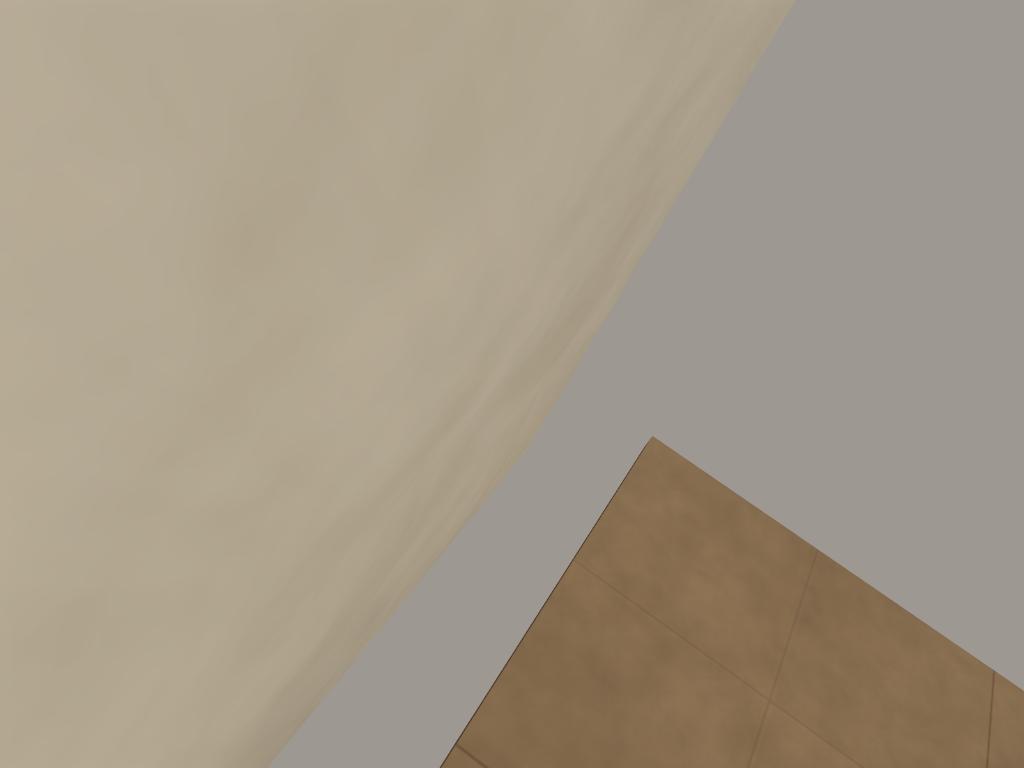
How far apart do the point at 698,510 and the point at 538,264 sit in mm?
1431

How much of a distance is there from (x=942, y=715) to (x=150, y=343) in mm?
2127

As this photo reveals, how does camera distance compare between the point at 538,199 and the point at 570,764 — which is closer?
the point at 538,199

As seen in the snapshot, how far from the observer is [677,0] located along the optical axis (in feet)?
2.204

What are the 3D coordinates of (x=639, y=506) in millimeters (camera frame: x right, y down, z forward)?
(303, 291, 2058)

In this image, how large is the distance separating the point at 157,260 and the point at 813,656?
6.395 ft

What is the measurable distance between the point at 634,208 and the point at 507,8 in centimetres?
78.3

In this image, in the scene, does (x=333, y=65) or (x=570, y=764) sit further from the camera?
(x=570, y=764)

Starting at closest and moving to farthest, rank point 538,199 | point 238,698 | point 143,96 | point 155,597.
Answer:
point 143,96
point 155,597
point 538,199
point 238,698

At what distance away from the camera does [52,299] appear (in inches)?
9.67

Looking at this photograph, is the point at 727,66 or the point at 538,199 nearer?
the point at 538,199

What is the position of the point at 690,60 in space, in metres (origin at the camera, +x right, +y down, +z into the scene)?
(0.179, -0.325, 0.869)

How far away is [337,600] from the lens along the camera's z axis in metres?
0.987

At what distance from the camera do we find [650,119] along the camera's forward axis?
0.874 m

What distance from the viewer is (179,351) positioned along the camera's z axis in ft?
1.072

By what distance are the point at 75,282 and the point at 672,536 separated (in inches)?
74.44

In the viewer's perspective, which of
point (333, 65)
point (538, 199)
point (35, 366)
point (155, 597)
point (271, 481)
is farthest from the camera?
point (538, 199)

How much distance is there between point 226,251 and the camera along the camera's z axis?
31.2 cm

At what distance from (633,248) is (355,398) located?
955 millimetres

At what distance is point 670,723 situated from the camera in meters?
1.693

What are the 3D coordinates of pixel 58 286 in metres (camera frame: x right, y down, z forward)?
(-0.128, -0.028, 0.245)

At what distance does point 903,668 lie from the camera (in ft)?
6.600

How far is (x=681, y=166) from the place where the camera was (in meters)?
1.333
